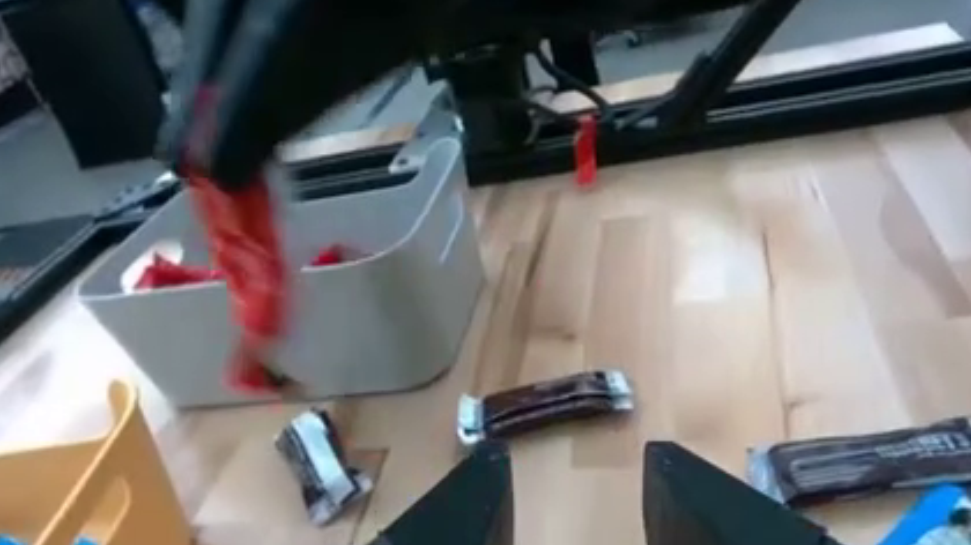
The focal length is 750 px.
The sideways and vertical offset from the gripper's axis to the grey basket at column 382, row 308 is 7 cm to the left and 5 cm down.
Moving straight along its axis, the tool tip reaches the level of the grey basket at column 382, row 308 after 24 cm.
